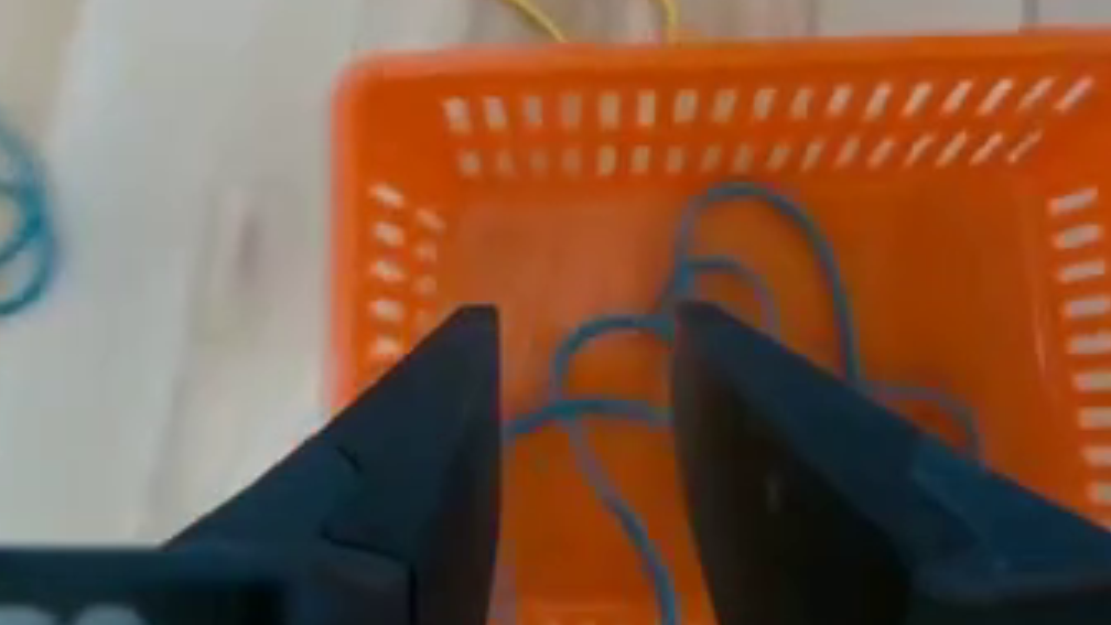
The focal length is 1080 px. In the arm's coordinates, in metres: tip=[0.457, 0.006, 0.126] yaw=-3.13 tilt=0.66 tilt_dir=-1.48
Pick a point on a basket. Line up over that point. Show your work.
Basket: pixel (1023, 170)
Where the gripper would land: (587, 432)
Error right in the picture ~ 0.094 m
Error up in the picture ~ 0.052 m
Picture right, in the arm's axes = (cos(yaw), sin(yaw)) = (cos(-3.13), sin(-3.13)) = (-1.000, -0.012)
Picture up, in the arm's axes = (-sin(yaw), cos(yaw)) = (0.012, -1.000)
Move = error right * picture right + error up * picture up = 0.094 * (-1.000, -0.012) + 0.052 * (0.012, -1.000) = (-0.093, -0.053) m
Goal = tip + move = (0.457, 0.006) + (-0.093, -0.053) = (0.364, -0.047) m
Distance to move = sqrt((-0.093)**2 + (-0.053)**2) = 0.107 m
Lined up before the move (within 0.02 m)? 0.107 >= 0.02, so no
